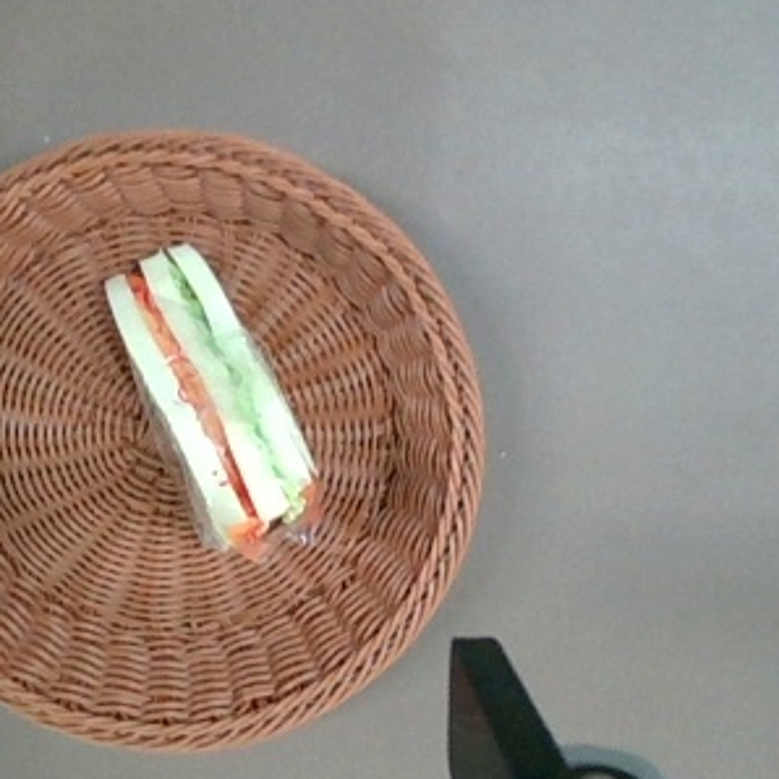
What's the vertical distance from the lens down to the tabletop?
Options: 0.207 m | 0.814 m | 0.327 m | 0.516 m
0.516 m
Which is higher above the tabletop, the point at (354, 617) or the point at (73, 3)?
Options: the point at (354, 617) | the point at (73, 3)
the point at (354, 617)
